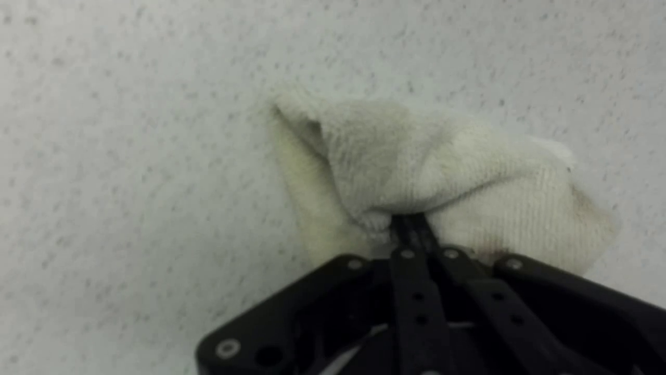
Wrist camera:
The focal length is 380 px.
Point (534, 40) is 0 millimeters above the work surface.
